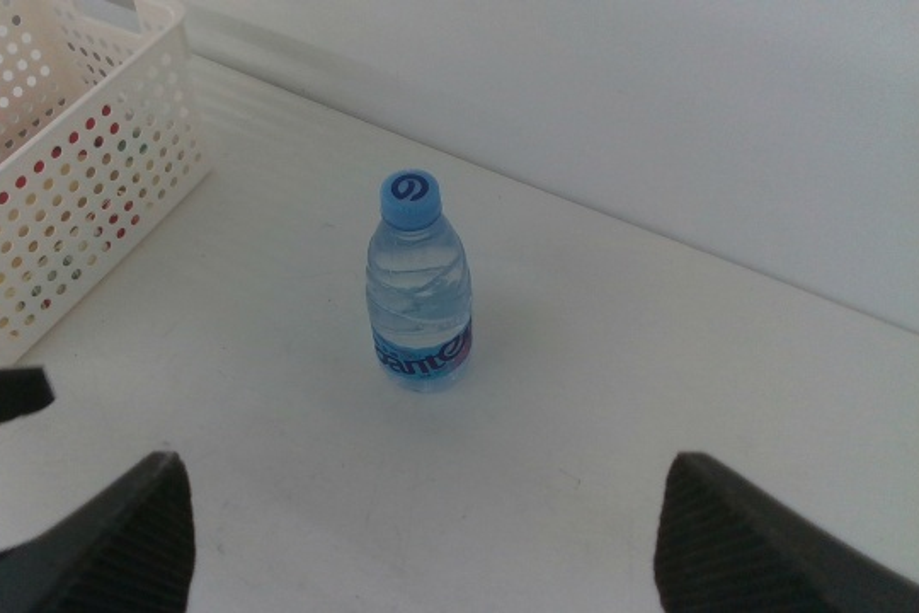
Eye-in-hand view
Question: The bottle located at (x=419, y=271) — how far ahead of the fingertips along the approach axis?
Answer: About 30.2 cm

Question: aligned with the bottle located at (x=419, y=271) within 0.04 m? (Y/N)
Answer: N

